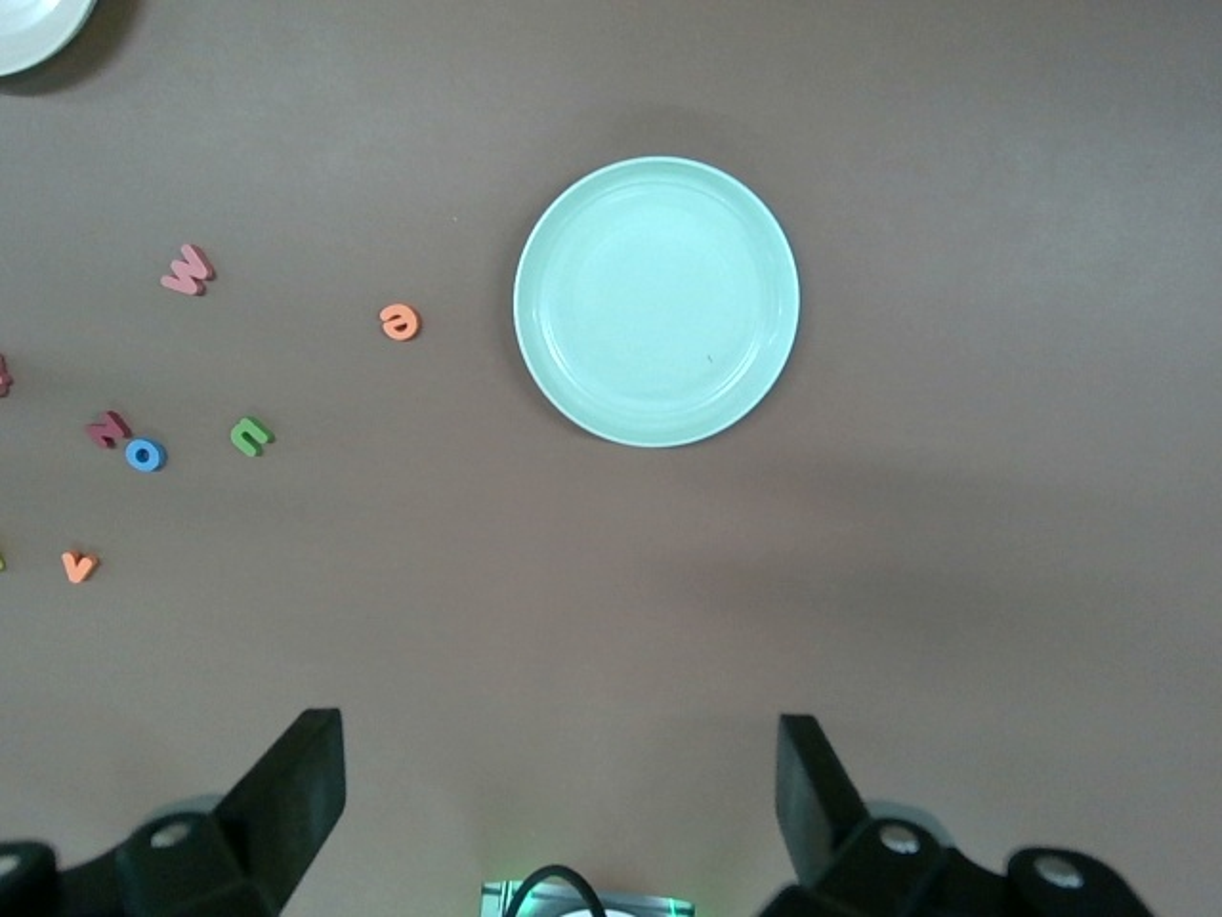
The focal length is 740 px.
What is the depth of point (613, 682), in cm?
61.5
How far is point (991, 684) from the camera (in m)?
0.617
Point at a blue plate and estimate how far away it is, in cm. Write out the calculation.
Position in the image: (655, 291)
Endpoints: (554, 404), (759, 198)
Span in the image = √((759 − 554)² + (404 − 198)²) = 291 px
Actual span ≈ 19.9 cm
Depth = focal length × actual span / span in the image = 740 × 19.9 / 291 = 50.6 cm
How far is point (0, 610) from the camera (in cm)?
59.8
